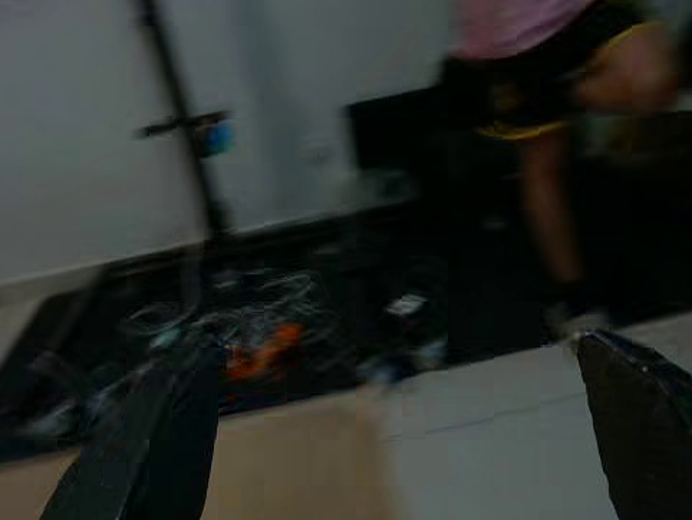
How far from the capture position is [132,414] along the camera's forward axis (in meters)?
0.082

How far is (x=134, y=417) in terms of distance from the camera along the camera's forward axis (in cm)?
8.1

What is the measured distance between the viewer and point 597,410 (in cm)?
10.3

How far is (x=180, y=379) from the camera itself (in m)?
0.088

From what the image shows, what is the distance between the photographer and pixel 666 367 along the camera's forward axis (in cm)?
8.8

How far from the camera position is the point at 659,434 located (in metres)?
0.081

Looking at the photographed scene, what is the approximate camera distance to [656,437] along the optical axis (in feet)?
0.269

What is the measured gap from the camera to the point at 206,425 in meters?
0.096

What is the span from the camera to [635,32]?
1103 millimetres
